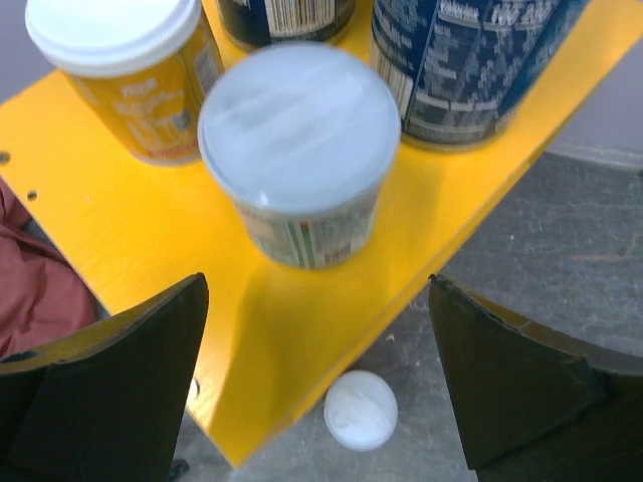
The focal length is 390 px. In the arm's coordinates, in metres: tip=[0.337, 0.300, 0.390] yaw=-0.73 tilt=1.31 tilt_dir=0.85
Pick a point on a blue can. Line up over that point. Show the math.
Blue can: pixel (255, 24)
Spot straight below the gripper: (319, 306)
Offset right in the image ~ -0.032 m
Offset up in the image ~ 0.147 m
Image right, in the arm's axes = (cos(yaw), sin(yaw)) = (cos(-0.73), sin(-0.73)) = (0.745, -0.667)
Image up, in the arm's axes = (-sin(yaw), cos(yaw)) = (0.667, 0.745)
Move = offset right * image right + offset up * image up = -0.032 * (0.745, -0.667) + 0.147 * (0.667, 0.745) = (0.074, 0.131) m
New position = tip + move = (0.337, 0.300) + (0.074, 0.131) = (0.411, 0.431) m
Length of the move = sqrt(0.074**2 + 0.131**2) = 0.150 m
Lined up already (within 0.02 m)? 0.150 >= 0.02, so no
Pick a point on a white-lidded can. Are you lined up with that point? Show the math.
White-lidded can: pixel (299, 121)
Spot straight below the gripper: (319, 306)
Offset right in the image ~ -0.003 m
Offset up in the image ~ 0.043 m
Image right, in the arm's axes = (cos(yaw), sin(yaw)) = (cos(-0.73), sin(-0.73)) = (0.745, -0.667)
Image up, in the arm's axes = (-sin(yaw), cos(yaw)) = (0.667, 0.745)
Move = offset right * image right + offset up * image up = -0.003 * (0.745, -0.667) + 0.043 * (0.667, 0.745) = (0.026, 0.034) m
New position = tip + move = (0.337, 0.300) + (0.026, 0.034) = (0.363, 0.334) m
Length of the move = sqrt(0.026**2 + 0.034**2) = 0.043 m
Lined up (within 0.02 m)? 0.043 >= 0.02, so no
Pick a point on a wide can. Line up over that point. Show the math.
Wide can: pixel (142, 60)
Spot straight below the gripper: (319, 306)
Offset right in the image ~ -0.062 m
Offset up in the image ~ 0.076 m
Image right, in the arm's axes = (cos(yaw), sin(yaw)) = (cos(-0.73), sin(-0.73)) = (0.745, -0.667)
Image up, in the arm's axes = (-sin(yaw), cos(yaw)) = (0.667, 0.745)
Move = offset right * image right + offset up * image up = -0.062 * (0.745, -0.667) + 0.076 * (0.667, 0.745) = (0.005, 0.098) m
New position = tip + move = (0.337, 0.300) + (0.005, 0.098) = (0.342, 0.398) m
Length of the move = sqrt(0.005**2 + 0.098**2) = 0.098 m
Lined up already (within 0.02 m)? 0.098 >= 0.02, so no
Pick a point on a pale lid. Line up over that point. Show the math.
Pale lid: pixel (90, 37)
Spot straight below the gripper: (319, 306)
Offset right in the image ~ -0.080 m
Offset up in the image ~ 0.080 m
Image right, in the arm's axes = (cos(yaw), sin(yaw)) = (cos(-0.73), sin(-0.73)) = (0.745, -0.667)
Image up, in the arm's axes = (-sin(yaw), cos(yaw)) = (0.667, 0.745)
Move = offset right * image right + offset up * image up = -0.080 * (0.745, -0.667) + 0.080 * (0.667, 0.745) = (-0.006, 0.113) m
New position = tip + move = (0.337, 0.300) + (-0.006, 0.113) = (0.331, 0.413) m
Length of the move = sqrt((-0.006)**2 + 0.113**2) = 0.113 m
Lined up already (within 0.02 m)? 0.113 >= 0.02, so no
